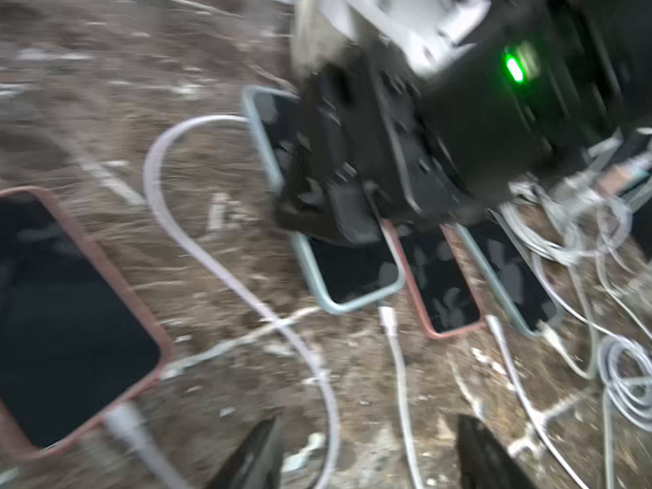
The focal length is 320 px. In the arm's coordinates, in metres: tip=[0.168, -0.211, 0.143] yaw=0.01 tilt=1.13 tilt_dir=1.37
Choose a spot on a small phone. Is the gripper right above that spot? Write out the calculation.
Small phone: at (443, 297)
Spot straight below the gripper: (279, 462)
Gap right in the picture ≈ 0.135 m
Gap up in the picture ≈ 0.131 m
Picture right, in the arm's axes = (cos(yaw), sin(yaw)) = (cos(0.01), sin(0.01)) = (1.000, 0.010)
Picture up, in the arm's axes = (-sin(yaw), cos(yaw)) = (-0.010, 1.000)
Move = gap right × picture right + gap up × picture up = 0.135 × (1.000, 0.010) + 0.131 × (-0.010, 1.000) = (0.134, 0.132) m
New position = tip + move = (0.168, -0.211) + (0.134, 0.132) = (0.302, -0.079) m
Distance to move = √(0.134² + 0.132²) = 0.188 m
Lined up (within 0.02 m)? 0.188 ≥ 0.02, so no
